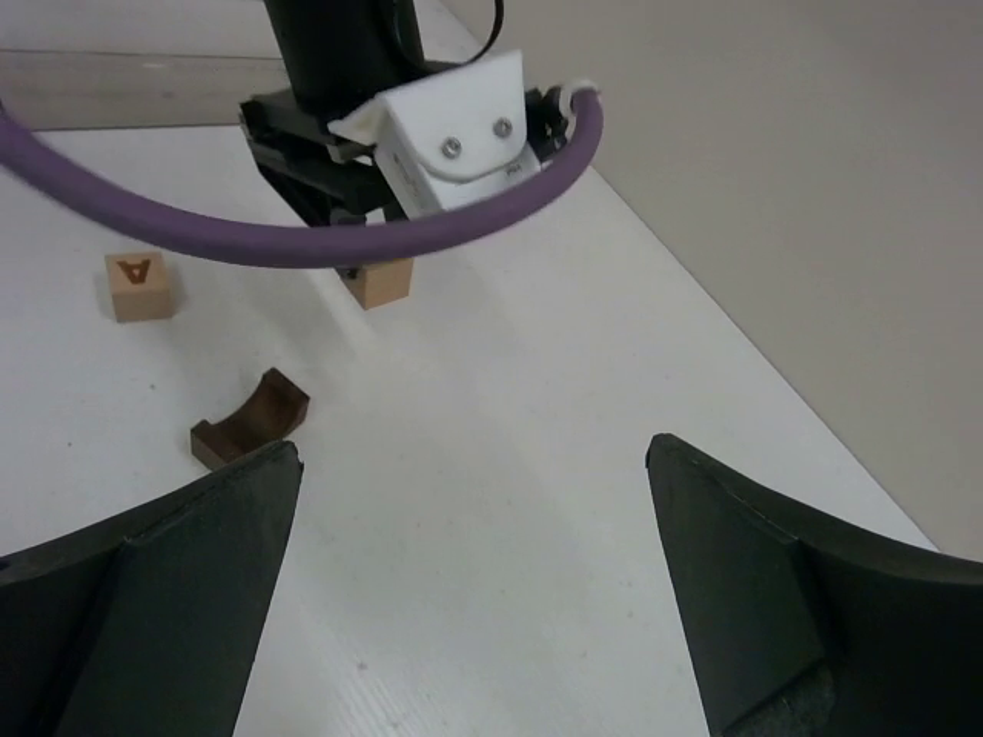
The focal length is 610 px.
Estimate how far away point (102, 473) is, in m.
0.313
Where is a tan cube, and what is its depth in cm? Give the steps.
Location: (139, 275)
Endpoints: (135, 253), (145, 320)
Size in pixels = sqrt((145 - 135)^2 + (320 - 253)^2) = 68 px
Physical size ≈ 4.0 cm
Distance = focal length * physical size / size in pixels = 610 * 4.0 / 68 = 35.9 cm
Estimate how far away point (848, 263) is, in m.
0.485
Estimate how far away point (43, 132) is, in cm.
41.5
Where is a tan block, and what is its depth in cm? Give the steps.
Location: (377, 284)
Endpoints: (350, 291), (410, 279)
Size in pixels = sqrt((410 - 350)^2 + (291 - 279)^2) = 61 px
Physical size ≈ 3.5 cm
Distance = focal length * physical size / size in pixels = 610 * 3.5 / 61 = 35.0 cm
